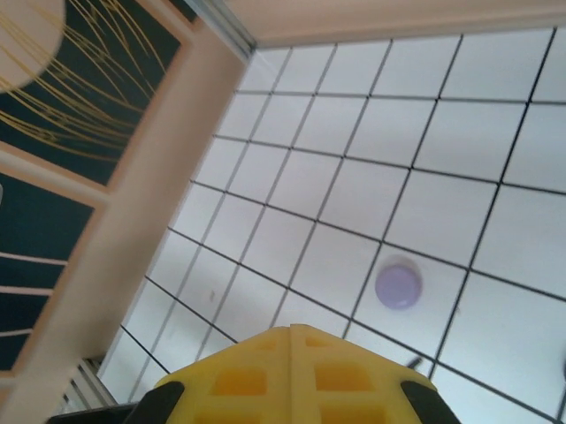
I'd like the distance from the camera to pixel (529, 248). Roughly 33.9 cm.
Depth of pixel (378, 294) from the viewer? Roughly 38.9 cm.
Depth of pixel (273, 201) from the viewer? Roughly 54.4 cm.
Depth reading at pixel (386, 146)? Roughly 46.7 cm.
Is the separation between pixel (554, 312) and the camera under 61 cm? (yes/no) Yes.
